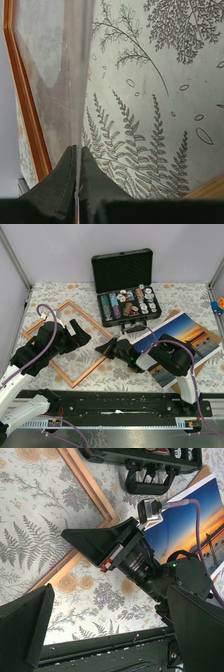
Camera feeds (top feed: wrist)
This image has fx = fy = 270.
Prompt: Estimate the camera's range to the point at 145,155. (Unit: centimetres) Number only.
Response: 15.7

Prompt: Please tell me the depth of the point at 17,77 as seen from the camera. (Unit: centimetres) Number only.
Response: 43.4

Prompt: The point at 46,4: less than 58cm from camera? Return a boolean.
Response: True

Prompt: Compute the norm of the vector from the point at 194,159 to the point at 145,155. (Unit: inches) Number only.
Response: 1.5

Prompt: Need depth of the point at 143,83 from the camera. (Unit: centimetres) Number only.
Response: 15.2

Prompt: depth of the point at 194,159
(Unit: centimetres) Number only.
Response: 12.5

